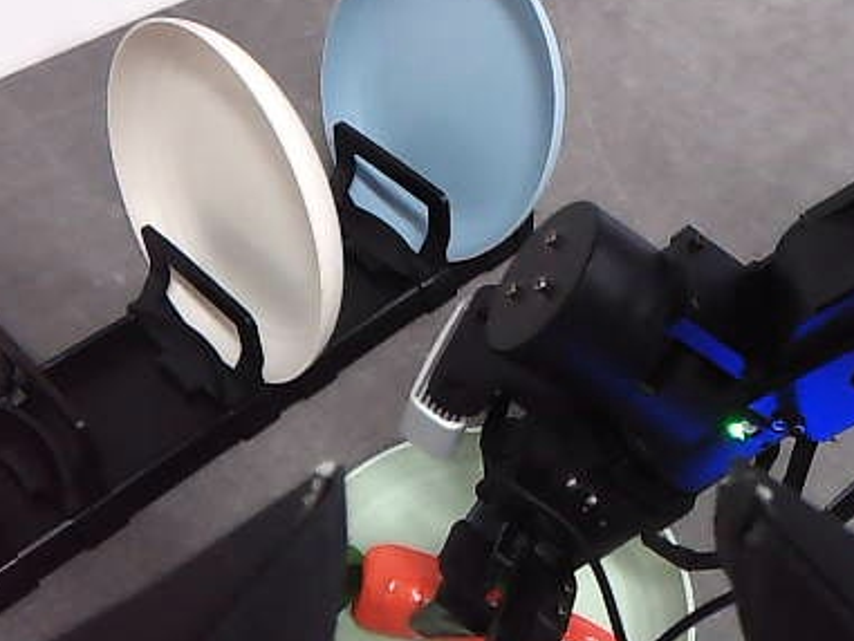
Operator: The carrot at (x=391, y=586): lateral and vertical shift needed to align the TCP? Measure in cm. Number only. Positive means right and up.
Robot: -6.9, -23.2
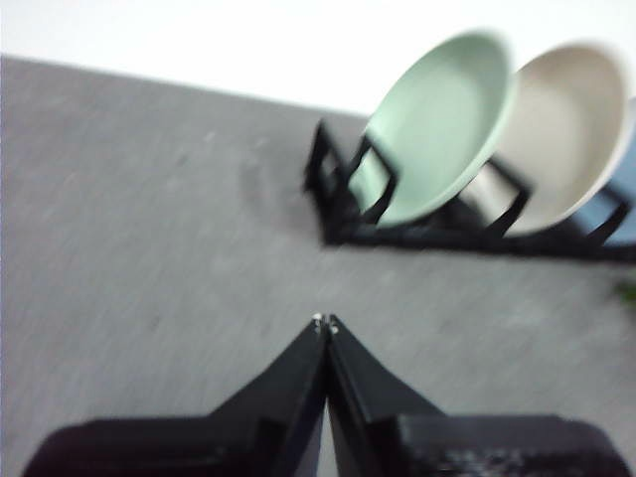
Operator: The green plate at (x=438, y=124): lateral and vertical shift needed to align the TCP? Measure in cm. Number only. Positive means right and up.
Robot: 11.5, 2.0
